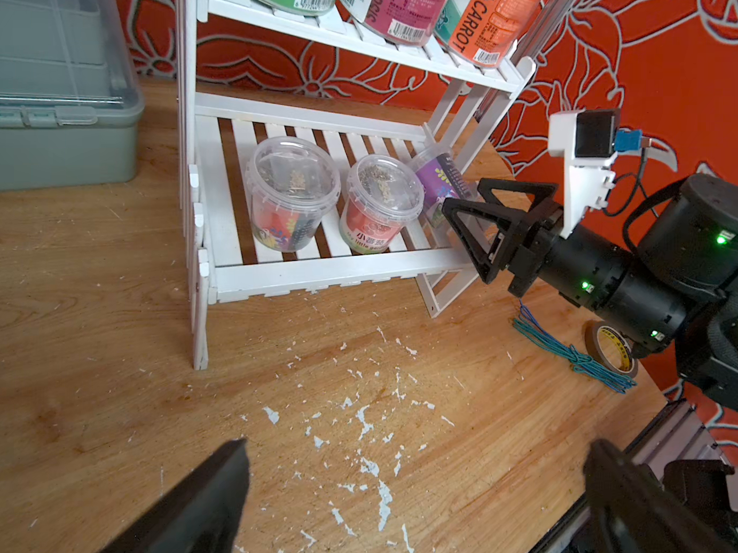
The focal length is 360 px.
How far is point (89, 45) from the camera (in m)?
0.292
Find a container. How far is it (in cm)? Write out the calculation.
Location: (383, 186)
Opposite edges: (375, 252), (389, 157)
Span in pixels = √((389 - 375)² + (252 - 157)²) = 96 px
True span ≈ 8.4 cm
Distance from the camera = focal length · true span / span in pixels = 360 · 8.4 / 96 = 31.5 cm
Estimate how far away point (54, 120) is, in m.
0.303
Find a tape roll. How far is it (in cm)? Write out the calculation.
Location: (604, 341)
Opposite edges: (585, 330), (637, 367)
Span in pixels = √((637 - 585)² + (367 - 330)²) = 64 px
True span ≈ 11.0 cm
Distance from the camera = focal length · true span / span in pixels = 360 · 11.0 / 64 = 61.9 cm
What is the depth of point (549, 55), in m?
0.814
